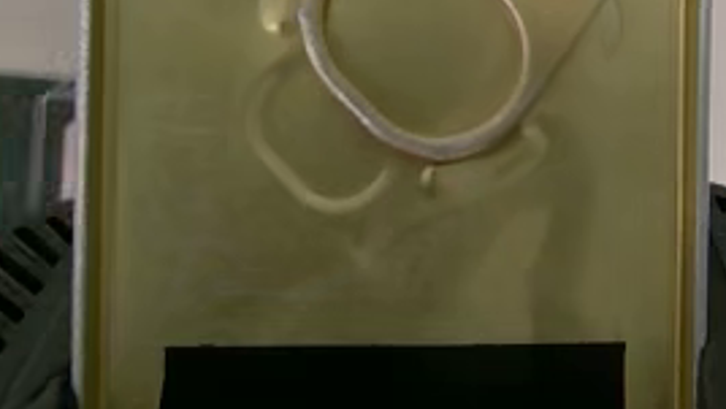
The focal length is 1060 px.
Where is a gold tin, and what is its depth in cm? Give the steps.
Position in the image: (391, 234)
Edges: (79, 266), (702, 274)
Apparent size = sqrt((702 - 79)^2 + (274 - 266)^2) = 623 px
Actual size: about 5.5 cm
Distance = focal length * actual size / apparent size = 1060 * 5.5 / 623 = 9.4 cm
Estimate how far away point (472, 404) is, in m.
0.093
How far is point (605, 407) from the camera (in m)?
0.094
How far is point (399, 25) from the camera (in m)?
0.093
